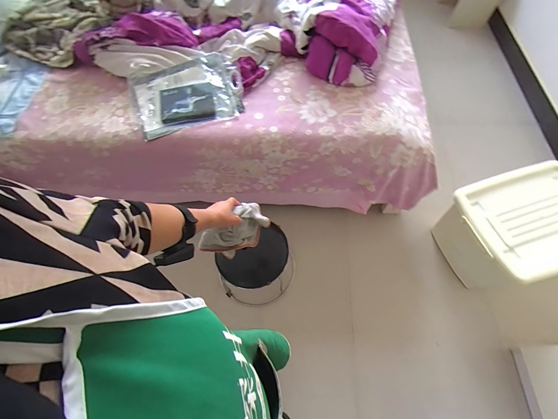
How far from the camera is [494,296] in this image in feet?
3.895

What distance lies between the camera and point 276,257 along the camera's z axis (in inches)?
40.59

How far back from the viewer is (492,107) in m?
1.745

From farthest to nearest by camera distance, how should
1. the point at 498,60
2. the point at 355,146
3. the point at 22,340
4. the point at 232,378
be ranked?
1. the point at 498,60
2. the point at 355,146
3. the point at 232,378
4. the point at 22,340

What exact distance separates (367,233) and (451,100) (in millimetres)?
1203

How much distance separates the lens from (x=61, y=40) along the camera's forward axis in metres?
1.315

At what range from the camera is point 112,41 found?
1.134m

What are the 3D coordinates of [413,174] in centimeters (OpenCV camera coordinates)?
(52.6, -13.5, 109.1)

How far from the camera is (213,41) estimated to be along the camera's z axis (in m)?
1.232

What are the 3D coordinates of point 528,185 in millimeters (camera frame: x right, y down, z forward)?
(969, -93, 1086)

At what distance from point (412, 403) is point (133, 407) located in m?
1.199

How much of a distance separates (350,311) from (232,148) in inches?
33.66

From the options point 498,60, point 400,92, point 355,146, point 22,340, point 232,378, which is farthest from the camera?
point 498,60

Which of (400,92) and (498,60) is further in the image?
(498,60)

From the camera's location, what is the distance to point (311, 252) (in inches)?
50.70

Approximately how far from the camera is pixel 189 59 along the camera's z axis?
1126 millimetres

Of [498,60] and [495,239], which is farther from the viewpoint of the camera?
[498,60]

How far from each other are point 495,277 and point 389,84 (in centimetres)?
92.6

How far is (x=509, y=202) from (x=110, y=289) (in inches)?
52.18

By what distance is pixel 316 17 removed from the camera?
100.7 centimetres

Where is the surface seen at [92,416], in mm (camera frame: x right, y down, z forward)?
(-104, 115, 155)

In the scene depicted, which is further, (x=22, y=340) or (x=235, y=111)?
(x=235, y=111)

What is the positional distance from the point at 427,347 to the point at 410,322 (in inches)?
4.05
